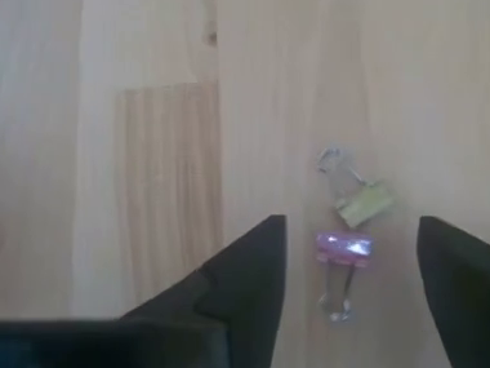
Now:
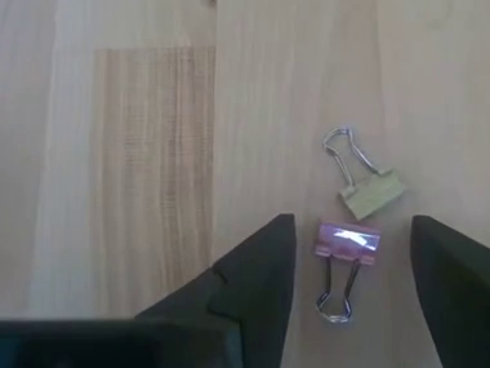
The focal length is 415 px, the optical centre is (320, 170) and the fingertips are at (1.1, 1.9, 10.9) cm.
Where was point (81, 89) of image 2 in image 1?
[110, 126]
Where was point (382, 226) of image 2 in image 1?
[373, 232]
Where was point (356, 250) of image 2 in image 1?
[351, 254]
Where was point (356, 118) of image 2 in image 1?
[344, 136]
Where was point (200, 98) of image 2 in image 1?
[207, 127]
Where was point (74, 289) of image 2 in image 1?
[108, 294]
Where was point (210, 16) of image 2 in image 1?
[212, 54]
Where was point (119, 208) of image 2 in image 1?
[145, 225]
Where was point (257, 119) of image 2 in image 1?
[255, 144]
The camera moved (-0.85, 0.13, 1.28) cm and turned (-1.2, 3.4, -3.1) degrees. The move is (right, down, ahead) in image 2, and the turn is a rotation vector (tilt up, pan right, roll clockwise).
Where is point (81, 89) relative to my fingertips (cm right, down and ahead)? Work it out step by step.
In image 1: (110, 126)
Lens distortion: small
Corrected for the turn = (110, 126) rotated by (1.2, -3.4, 3.1) degrees = (81, 103)
Parallax in y = 103 − 89 = 14 px
Pixels from centre = 103 − 170 = -67 px
Depth = (focal length × move down − pixels from centre × move ahead) ÷ parallax = (415 × 0.13 − (-67) × 1.28) ÷ 14 = (53.95 − (-85.76)) ÷ 14 = 139.71 ÷ 14 = 10.0 cm
Right of the camera = (x − centre x) × depth ÷ focal length = (81 − 320) × 10.0 ÷ 415 = -5.8 cm
Down from the camera = (y − centre y) × depth ÷ focal length = (89 − 170) × 10.0 ÷ 415 = -2.0 cm
From the fingertips = (right, down, depth) − fingertips = (-5.8, -2.0, 10.0) − (1.1, 1.9, 10.9) = (-6.9, -3.9, -0.9) cm
Is that point where the fingertips would close? no
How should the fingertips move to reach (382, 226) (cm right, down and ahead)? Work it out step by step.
In image 1: (373, 232)
Lens distortion: small
Corrected for the turn = (373, 232) rotated by (1.2, -3.4, 3.1) degrees = (345, 225)
Parallax in x = 345 − 382 = -37 px
Pixels from centre = 345 − 320 = 25 px
Depth = (focal length × move right − pixels from centre × move ahead) ÷ parallax = (415 × (-0.85) − 25 × 1.28) ÷ (-37) = (-352.75 − 32) ÷ (-37) = -384.75 ÷ (-37) = 10.4 cm
Right of the camera = (x − centre x) × depth ÷ focal length = (382 − 320) × 10.4 ÷ 415 = 1.6 cm
Down from the camera = (y − centre y) × depth ÷ focal length = (226 − 170) × 10.4 ÷ 415 = 1.4 cm
From the fingertips = (right, down, depth) − fingertips = (1.6, 1.4, 10.4) − (1.1, 1.9, 10.9) = (0.5, -0.5, -0.5) cm
Is that point where the fingertips would close? yes
